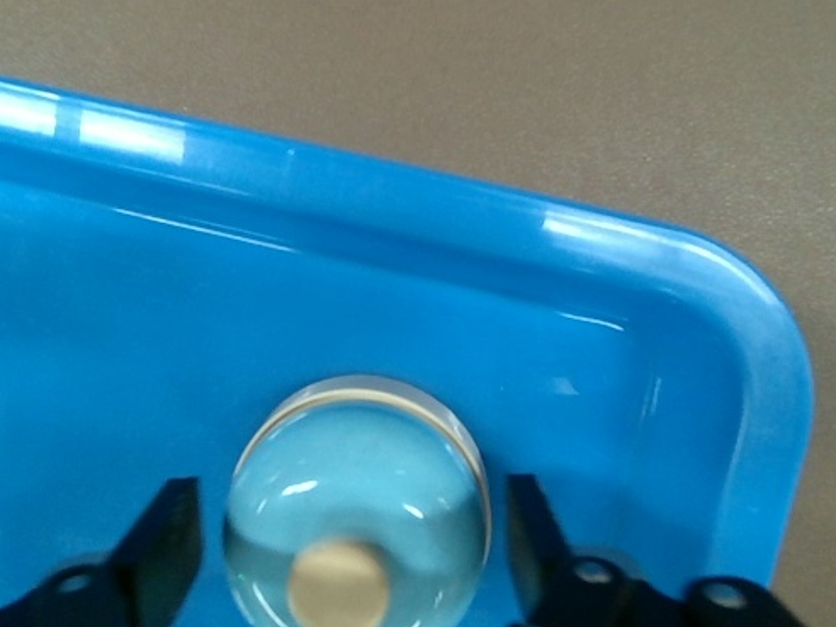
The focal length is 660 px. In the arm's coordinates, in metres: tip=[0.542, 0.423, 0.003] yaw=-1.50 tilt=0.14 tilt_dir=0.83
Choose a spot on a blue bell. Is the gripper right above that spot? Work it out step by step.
Blue bell: pixel (355, 503)
Spot straight below the gripper: (351, 498)
Error right in the image: about 0.006 m
Error up in the image: about 0.011 m
Image right, in the arm's axes = (cos(yaw), sin(yaw)) = (cos(-1.50), sin(-1.50)) = (0.071, -0.997)
Image up, in the arm's axes = (-sin(yaw), cos(yaw)) = (0.997, 0.071)
Move = error right * image right + error up * image up = 0.006 * (0.071, -0.997) + 0.011 * (0.997, 0.071) = (0.011, -0.005) m
Goal = tip + move = (0.542, 0.423) + (0.011, -0.005) = (0.553, 0.418) m
Length of the move = sqrt(0.011^2 + (-0.005)^2) = 0.012 m
Lined up (within 0.02 m)? 0.012 < 0.02, so yes
